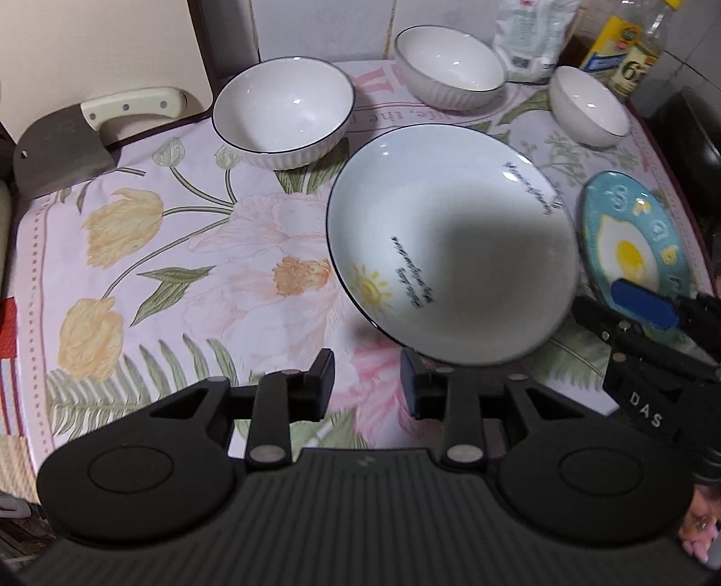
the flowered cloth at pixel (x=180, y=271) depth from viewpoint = 9.8in
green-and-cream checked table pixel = not found
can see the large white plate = 1
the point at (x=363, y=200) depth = 9.9in
